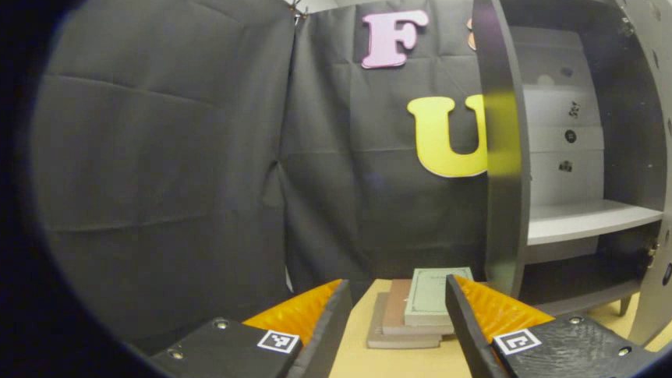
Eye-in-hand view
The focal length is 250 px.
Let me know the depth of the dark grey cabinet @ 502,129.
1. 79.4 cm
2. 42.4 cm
2
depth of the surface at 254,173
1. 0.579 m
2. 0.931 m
2
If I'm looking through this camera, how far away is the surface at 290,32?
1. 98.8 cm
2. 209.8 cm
1
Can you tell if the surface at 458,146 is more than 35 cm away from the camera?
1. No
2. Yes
2
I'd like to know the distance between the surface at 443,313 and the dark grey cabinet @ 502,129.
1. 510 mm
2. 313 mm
1
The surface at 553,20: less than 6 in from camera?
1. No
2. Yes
1
